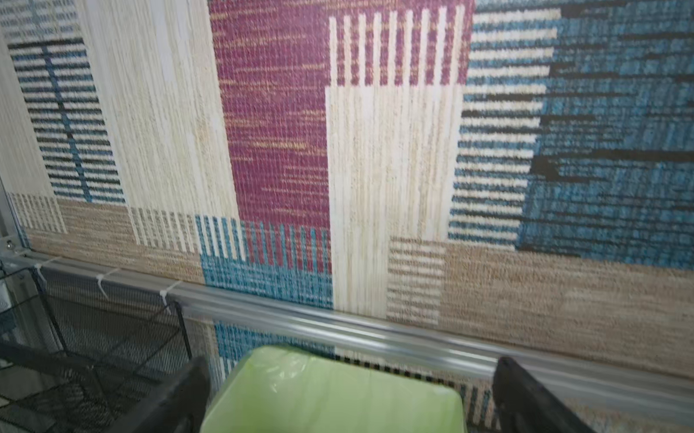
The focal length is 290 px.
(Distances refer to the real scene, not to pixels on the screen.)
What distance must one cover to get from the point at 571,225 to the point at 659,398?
0.18 metres

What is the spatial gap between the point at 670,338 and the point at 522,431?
0.36 meters

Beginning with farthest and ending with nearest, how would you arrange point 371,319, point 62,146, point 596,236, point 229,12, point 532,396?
point 62,146 → point 371,319 → point 229,12 → point 596,236 → point 532,396

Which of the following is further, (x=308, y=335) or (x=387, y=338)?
(x=308, y=335)

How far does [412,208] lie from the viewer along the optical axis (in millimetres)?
326

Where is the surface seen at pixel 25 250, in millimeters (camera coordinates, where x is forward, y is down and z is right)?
(553, 58, -594)

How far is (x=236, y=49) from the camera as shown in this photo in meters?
0.32

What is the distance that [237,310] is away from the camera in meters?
0.41

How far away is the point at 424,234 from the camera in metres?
0.33

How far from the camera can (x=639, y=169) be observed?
25.4cm

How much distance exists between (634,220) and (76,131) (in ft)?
2.29

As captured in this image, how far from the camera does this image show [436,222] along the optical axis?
324 millimetres

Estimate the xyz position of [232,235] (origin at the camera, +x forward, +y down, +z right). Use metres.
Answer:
(0.417, 0.025, -0.162)

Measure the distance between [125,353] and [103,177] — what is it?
1.127ft

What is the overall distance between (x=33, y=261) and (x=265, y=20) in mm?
574

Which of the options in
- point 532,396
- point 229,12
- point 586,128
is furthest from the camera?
point 229,12

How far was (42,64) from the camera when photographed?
1.353ft

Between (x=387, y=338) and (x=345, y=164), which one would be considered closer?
(x=345, y=164)

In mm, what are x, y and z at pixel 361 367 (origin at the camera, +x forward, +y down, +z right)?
(397, 191, 20)

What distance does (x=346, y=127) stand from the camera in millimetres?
316

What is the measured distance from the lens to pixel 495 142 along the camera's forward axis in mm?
280

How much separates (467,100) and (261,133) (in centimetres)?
22.9

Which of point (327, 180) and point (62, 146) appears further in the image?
point (62, 146)
